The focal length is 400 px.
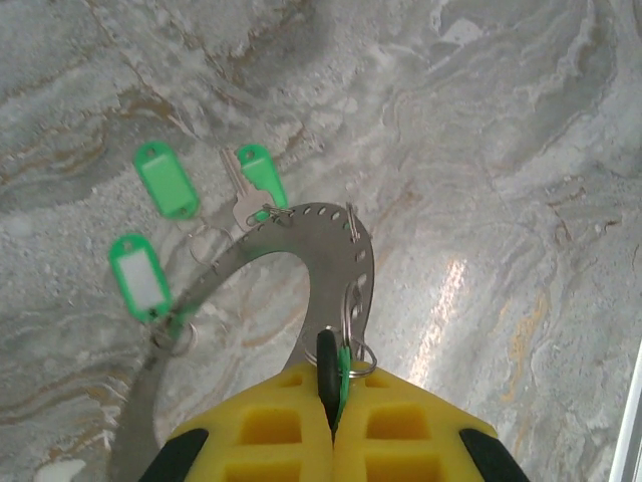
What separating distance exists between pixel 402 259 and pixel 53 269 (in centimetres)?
19.3

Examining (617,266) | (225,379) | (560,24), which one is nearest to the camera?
(225,379)

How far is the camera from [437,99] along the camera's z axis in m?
0.269

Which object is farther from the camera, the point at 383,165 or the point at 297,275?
the point at 383,165

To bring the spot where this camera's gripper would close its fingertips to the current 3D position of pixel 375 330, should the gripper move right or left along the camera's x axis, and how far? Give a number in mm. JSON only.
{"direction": "right", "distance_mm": 28}

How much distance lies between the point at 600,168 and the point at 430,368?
197 mm

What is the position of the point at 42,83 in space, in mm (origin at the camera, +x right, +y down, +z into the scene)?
(-159, -88, 218)

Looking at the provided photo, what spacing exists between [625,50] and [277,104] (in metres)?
0.288

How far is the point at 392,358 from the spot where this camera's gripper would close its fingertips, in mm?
146

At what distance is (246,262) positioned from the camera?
0.730 feet

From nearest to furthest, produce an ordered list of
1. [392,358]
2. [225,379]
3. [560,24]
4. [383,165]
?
[225,379], [392,358], [383,165], [560,24]

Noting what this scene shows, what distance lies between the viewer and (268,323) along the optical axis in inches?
8.65

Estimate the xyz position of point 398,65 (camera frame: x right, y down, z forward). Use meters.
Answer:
(0.050, -0.120, 0.268)

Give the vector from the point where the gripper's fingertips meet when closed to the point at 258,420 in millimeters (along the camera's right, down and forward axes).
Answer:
(-13, -3, -22)

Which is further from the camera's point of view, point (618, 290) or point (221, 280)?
point (618, 290)

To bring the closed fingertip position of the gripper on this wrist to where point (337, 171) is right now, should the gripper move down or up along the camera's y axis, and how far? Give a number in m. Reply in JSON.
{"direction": "up", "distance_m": 0.079}

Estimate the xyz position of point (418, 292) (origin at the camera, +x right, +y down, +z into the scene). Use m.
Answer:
(0.057, 0.031, 0.241)

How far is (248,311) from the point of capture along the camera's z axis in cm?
21.9

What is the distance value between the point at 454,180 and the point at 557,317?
0.113 m

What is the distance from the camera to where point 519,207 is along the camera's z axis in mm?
266

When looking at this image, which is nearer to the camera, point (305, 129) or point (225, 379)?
point (225, 379)

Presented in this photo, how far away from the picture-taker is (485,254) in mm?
254

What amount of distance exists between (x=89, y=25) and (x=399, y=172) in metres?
0.206

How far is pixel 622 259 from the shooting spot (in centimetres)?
27.6

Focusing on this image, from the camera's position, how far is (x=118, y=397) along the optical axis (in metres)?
0.198

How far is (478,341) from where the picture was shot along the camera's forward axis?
0.796 ft

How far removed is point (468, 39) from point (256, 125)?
17.1 centimetres
